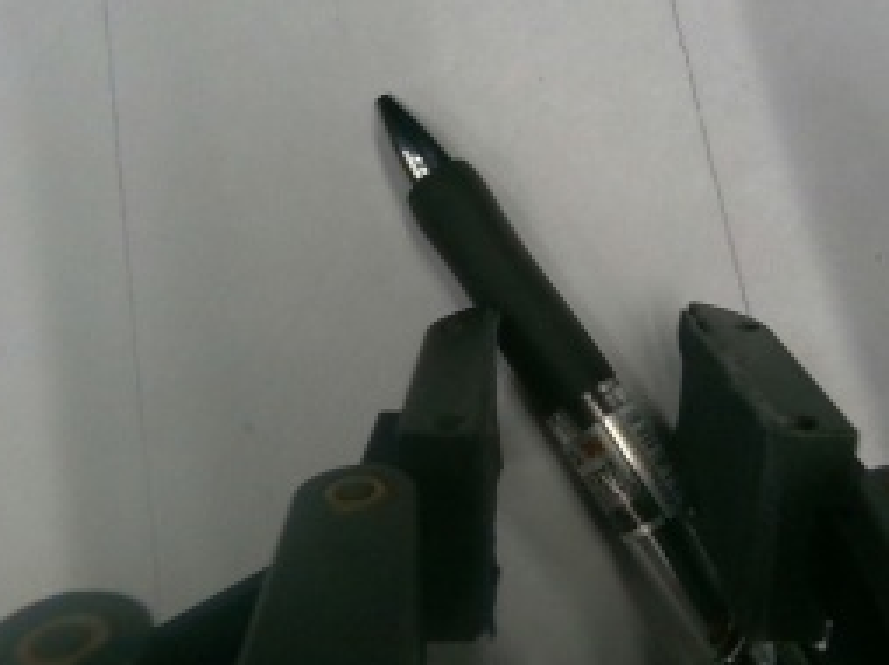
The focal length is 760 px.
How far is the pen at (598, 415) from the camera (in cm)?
8.7
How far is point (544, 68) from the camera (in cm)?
12.0
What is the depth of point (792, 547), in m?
0.069
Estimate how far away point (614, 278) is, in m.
0.114
